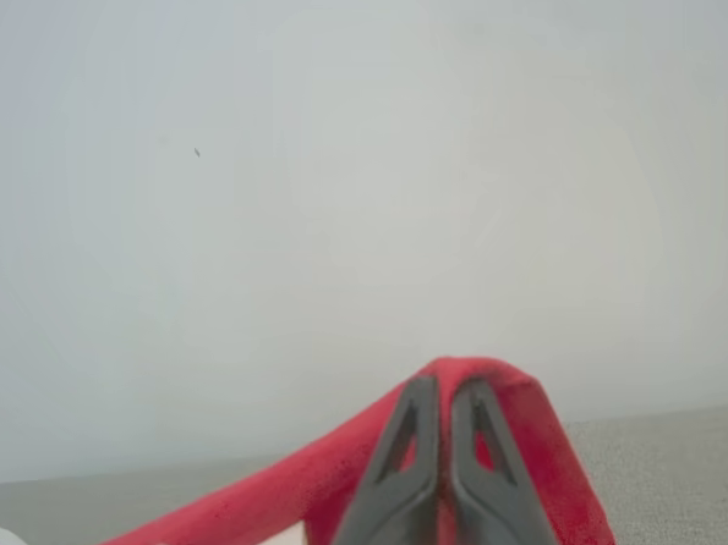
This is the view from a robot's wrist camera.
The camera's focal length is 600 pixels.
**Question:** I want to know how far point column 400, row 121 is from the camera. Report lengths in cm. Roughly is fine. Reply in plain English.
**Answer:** Point column 400, row 121 has a depth from the camera of 52 centimeters.

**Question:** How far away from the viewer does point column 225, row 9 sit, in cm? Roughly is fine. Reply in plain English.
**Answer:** Relative to the camera, point column 225, row 9 sits at a depth of 54 centimeters.

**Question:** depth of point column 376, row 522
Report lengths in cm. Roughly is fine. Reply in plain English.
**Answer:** Seen from the camera, point column 376, row 522 lies at a depth of 7 centimeters.

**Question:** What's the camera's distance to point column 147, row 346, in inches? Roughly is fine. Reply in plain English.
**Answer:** The range from the camera to point column 147, row 346 is 27 inches.

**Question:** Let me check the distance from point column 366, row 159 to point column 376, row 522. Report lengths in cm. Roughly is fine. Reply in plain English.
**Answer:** The straight-line distance between point column 366, row 159 and point column 376, row 522 is 49 centimeters.

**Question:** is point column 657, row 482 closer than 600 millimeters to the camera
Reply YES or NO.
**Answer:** YES

